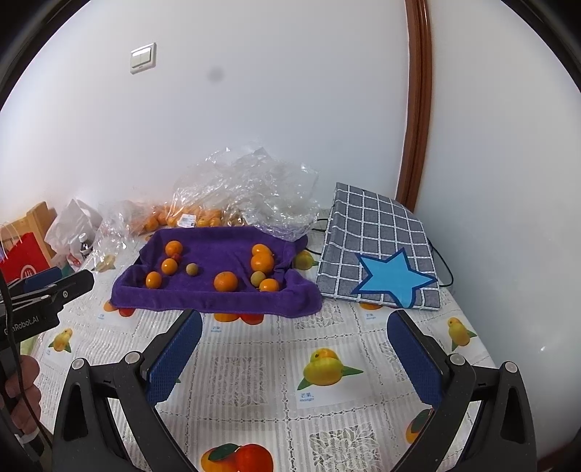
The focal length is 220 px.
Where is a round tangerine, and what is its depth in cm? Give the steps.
Location: (227, 281)
Edge pixels: (213, 281), (238, 281)
Apparent size = 238 − 213 = 25 px
True size ≈ 4.3 cm
Depth = focal length × true size / apparent size = 220 × 4.3 / 25 = 37.8 cm
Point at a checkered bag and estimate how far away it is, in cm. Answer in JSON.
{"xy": [368, 223], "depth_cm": 49.4}
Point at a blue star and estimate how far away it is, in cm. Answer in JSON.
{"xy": [392, 276], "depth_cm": 39.1}
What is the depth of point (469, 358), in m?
0.25
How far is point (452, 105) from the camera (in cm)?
38.3
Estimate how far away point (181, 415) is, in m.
0.19
